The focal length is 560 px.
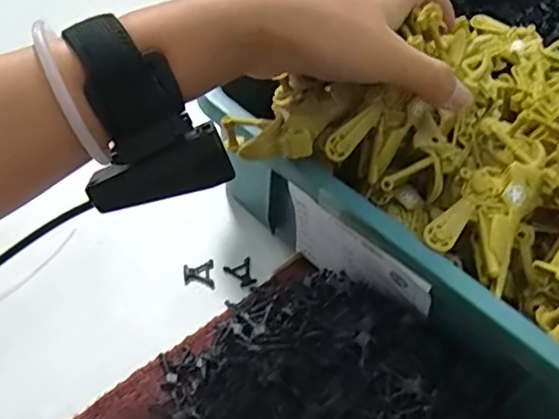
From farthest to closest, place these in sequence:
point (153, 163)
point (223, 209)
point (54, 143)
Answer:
1. point (223, 209)
2. point (153, 163)
3. point (54, 143)

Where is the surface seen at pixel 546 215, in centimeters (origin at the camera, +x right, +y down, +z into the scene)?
(16.0, 0.4, 33.6)

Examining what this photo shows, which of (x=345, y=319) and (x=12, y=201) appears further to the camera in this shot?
(x=345, y=319)

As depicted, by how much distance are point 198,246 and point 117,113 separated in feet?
0.573

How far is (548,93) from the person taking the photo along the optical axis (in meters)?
0.370

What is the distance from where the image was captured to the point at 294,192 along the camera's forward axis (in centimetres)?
35.1

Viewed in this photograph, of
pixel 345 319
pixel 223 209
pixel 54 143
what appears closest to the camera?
pixel 54 143

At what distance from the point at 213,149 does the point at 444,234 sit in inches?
4.99

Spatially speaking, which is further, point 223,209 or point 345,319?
point 223,209

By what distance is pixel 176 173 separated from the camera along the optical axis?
27.9 cm

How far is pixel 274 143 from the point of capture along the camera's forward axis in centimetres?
29.9

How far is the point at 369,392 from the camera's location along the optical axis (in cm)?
27.4

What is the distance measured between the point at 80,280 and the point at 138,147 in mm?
138

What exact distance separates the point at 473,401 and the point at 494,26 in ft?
1.197

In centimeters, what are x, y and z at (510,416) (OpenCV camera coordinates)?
(12.5, 11.3, 30.5)

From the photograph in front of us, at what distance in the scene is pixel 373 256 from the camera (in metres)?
0.323

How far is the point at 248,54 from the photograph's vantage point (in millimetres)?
253

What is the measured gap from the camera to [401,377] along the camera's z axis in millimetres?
276

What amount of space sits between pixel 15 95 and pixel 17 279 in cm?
18.2

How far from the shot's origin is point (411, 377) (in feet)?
0.906

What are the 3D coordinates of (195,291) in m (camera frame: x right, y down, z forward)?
(-0.057, 0.056, 0.381)

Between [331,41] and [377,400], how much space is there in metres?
0.172
